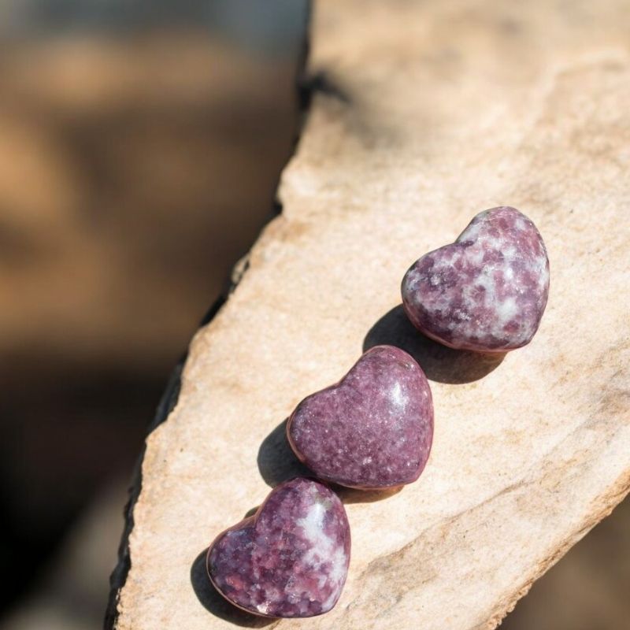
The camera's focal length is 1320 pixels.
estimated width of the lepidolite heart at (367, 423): 1.1 inches
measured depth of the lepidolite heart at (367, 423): 9.8 inches
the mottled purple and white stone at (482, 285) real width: 1.2 inches
